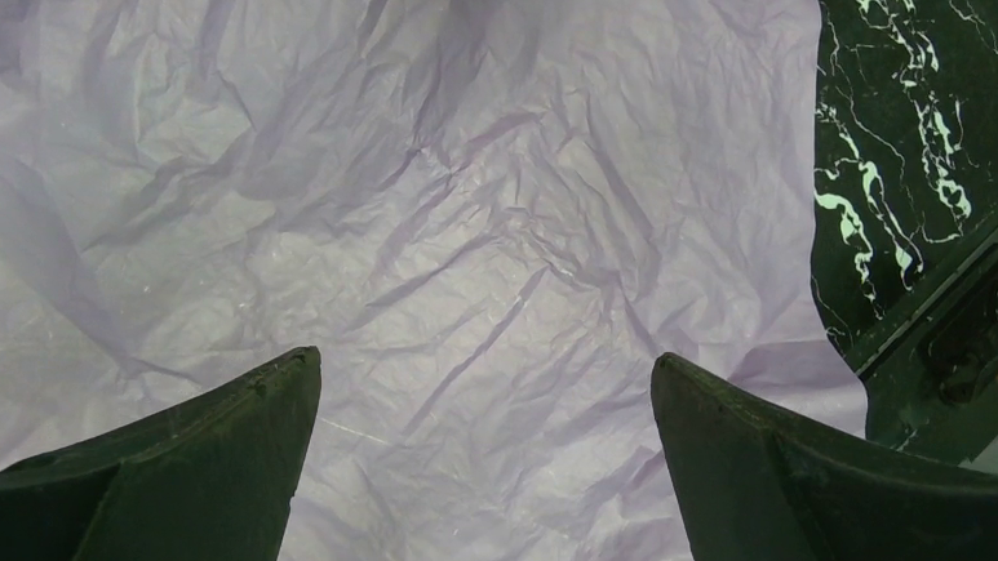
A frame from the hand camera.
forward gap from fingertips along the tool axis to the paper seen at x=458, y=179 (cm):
19.6
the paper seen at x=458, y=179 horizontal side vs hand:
left
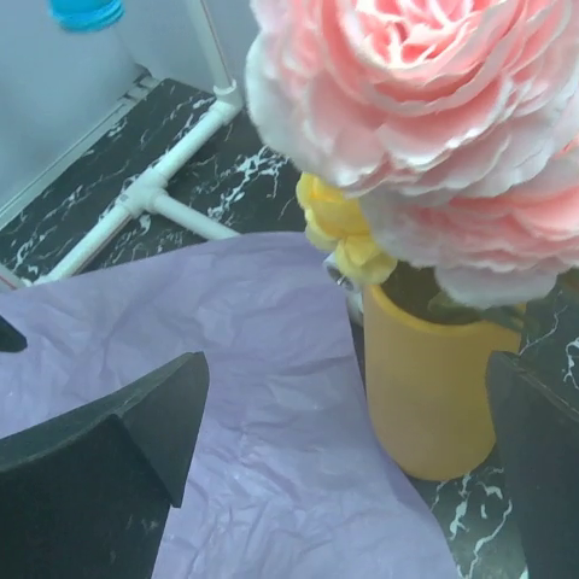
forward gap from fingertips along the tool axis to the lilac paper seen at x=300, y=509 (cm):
7.6
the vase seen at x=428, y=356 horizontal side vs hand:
right
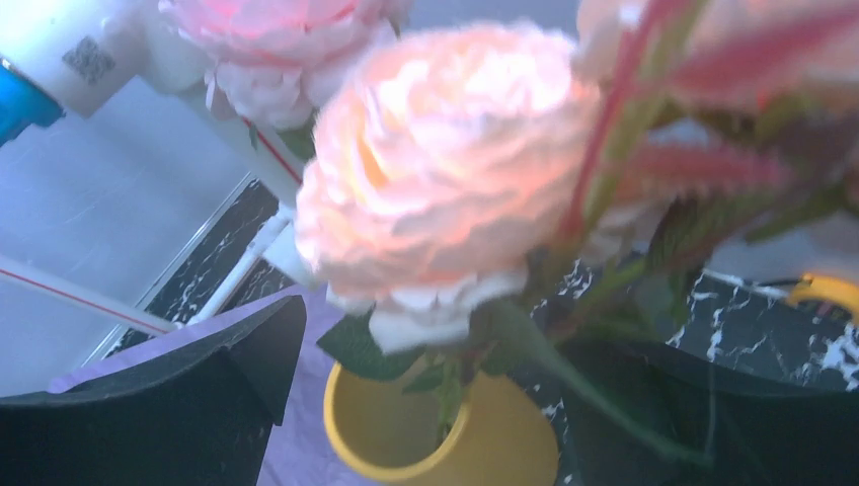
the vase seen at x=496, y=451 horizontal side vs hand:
right
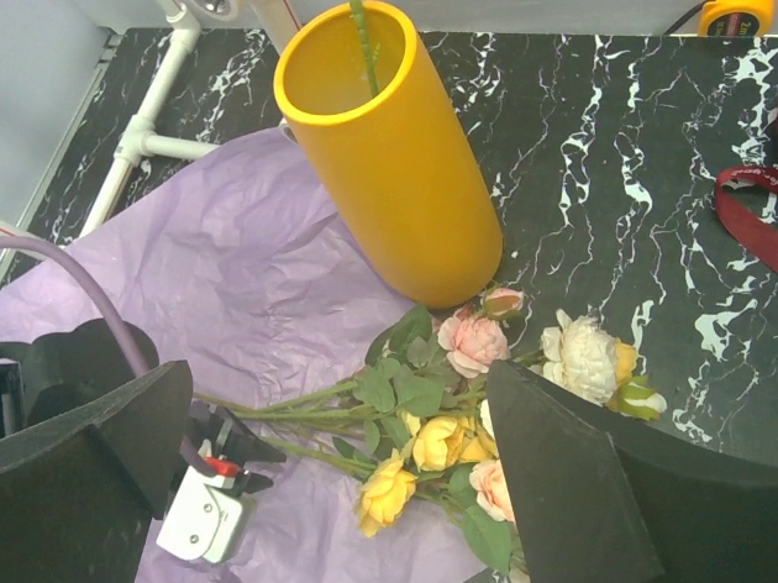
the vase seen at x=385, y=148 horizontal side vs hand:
right
